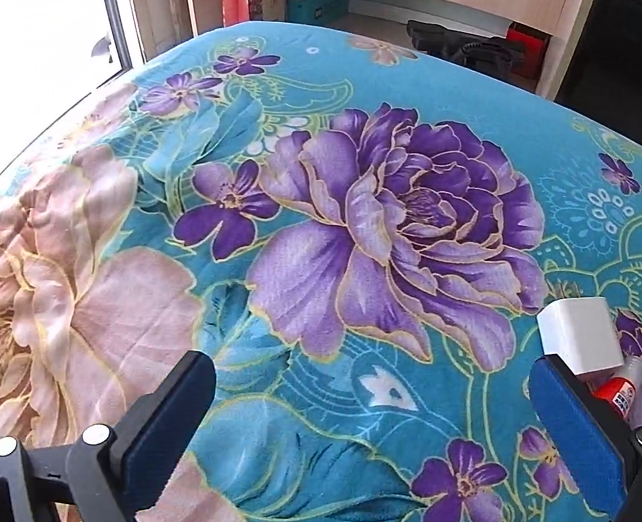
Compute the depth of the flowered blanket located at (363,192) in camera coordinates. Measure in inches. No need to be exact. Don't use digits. nine inches
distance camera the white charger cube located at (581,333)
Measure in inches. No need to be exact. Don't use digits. six inches
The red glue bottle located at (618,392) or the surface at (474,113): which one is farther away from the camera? the surface at (474,113)
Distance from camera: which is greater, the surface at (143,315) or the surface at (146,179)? the surface at (146,179)
